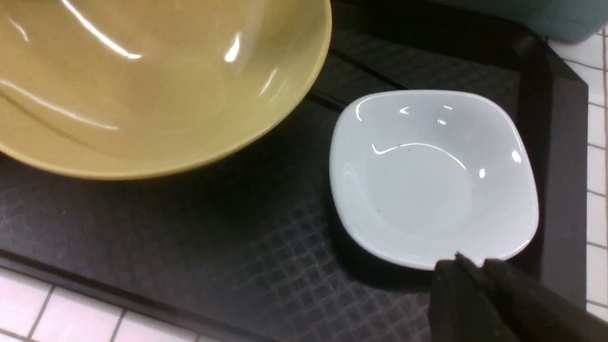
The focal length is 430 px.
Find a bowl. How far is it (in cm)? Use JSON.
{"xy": [433, 186], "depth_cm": 30.8}
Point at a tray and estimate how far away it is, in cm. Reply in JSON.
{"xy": [212, 247], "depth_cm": 28.6}
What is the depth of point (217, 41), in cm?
34.1
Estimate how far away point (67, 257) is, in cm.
28.1
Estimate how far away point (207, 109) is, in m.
0.329
